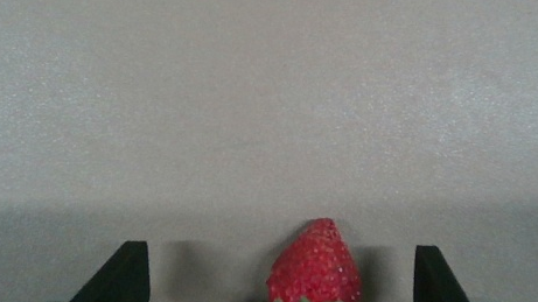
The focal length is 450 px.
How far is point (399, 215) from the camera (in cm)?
16.7
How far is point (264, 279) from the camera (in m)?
0.159
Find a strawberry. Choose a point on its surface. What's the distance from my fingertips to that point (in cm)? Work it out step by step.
Where the fingertips would meet: at (282, 271), depth ≈ 16.4 cm
Strawberry: at (313, 282), depth ≈ 13.9 cm
Forward = object depth − fingertip depth = 13.9 − 16.4 = -2.5 cm
Right of the fingertips ≈ 1.1 cm
Down from the fingertips ≈ -0.6 cm
Total distance = √(forward² + right² + down²) = √((-2.5)² + 1.1² + (-0.6)²) = 2.8 cm
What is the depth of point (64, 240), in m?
0.156
